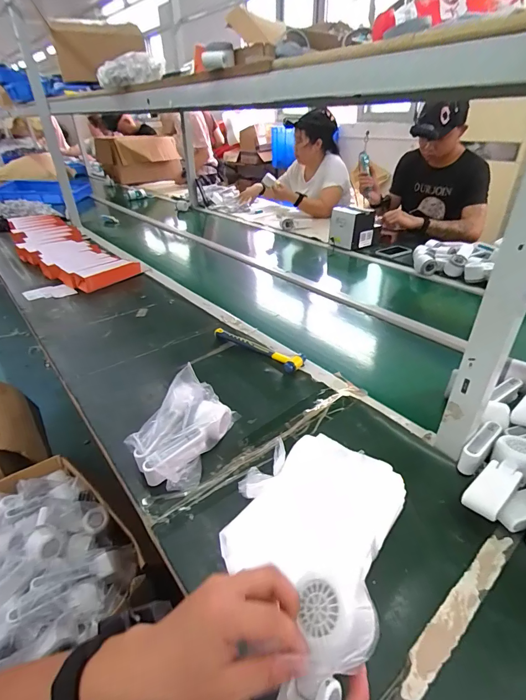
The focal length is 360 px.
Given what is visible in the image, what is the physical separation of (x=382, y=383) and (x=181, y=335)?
1921 mm

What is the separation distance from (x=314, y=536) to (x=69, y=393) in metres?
0.556

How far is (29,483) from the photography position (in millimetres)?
886

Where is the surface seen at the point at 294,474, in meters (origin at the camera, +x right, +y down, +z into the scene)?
(0.043, 0.171, 0.494)

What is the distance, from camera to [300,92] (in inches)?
22.15

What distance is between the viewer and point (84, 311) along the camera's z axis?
1031 millimetres

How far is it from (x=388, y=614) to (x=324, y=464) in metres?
0.180

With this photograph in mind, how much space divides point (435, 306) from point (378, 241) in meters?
0.460

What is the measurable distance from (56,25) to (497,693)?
2.072 meters

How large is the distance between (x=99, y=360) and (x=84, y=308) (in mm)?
316

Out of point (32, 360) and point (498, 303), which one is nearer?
point (498, 303)

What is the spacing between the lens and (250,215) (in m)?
2.039

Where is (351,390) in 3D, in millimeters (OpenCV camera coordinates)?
(176, 81, 715)

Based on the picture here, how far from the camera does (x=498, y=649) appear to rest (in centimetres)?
36.9

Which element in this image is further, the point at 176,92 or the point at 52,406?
the point at 52,406

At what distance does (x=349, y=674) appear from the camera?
27.5 cm

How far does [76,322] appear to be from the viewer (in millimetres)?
977

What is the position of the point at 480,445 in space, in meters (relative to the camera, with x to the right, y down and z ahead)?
(0.322, 0.142, 0.534)

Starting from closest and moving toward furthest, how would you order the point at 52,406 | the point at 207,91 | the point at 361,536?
the point at 361,536, the point at 207,91, the point at 52,406

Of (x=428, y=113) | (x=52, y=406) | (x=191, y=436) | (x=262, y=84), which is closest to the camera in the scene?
(x=191, y=436)

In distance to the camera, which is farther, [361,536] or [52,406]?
[52,406]

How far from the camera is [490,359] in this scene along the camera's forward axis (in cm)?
46.4

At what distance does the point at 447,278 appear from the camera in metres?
1.201
